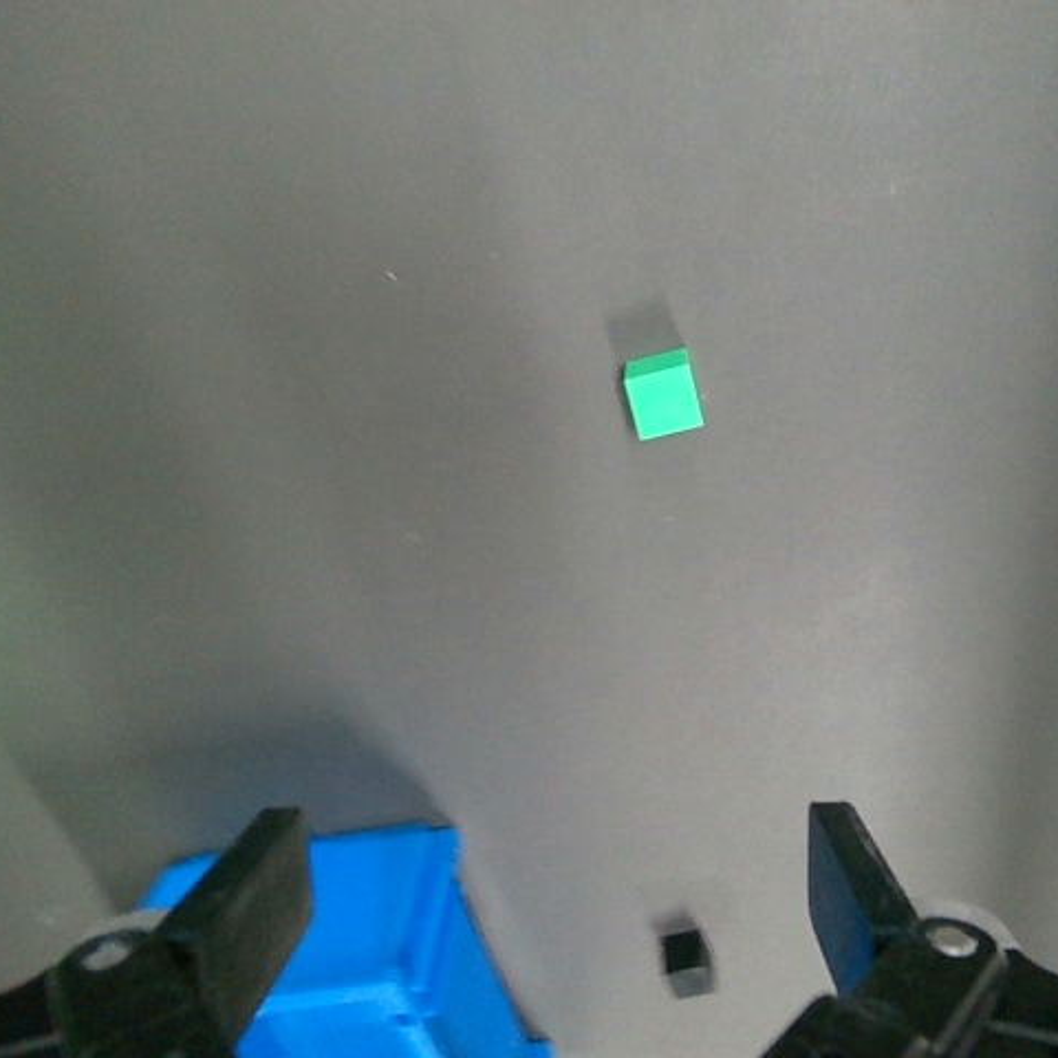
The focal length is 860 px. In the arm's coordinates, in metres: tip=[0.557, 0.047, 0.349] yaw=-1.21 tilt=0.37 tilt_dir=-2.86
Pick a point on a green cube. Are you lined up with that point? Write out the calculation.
Green cube: at (664, 397)
Going straight down, the gripper lands at: (614, 369)
Offset right in the picture ≈ 0.027 m
Offset up in the picture ≈ -0.009 m
Picture right, in the arm's axes = (cos(yaw), sin(yaw)) = (cos(-1.21), sin(-1.21)) = (0.353, -0.936)
Picture up, in the arm's axes = (-sin(yaw), cos(yaw)) = (0.936, 0.353)
Move = offset right × picture right + offset up × picture up = 0.027 × (0.353, -0.936) + (-0.009) × (0.936, 0.353) = (0.001, -0.028) m
New position = tip + move = (0.557, 0.047) + (0.001, -0.028) = (0.558, 0.019) m
Distance to move = √(0.001² + (-0.028)²) = 0.028 m
Lined up (within 0.02 m)? 0.028 ≥ 0.02, so no
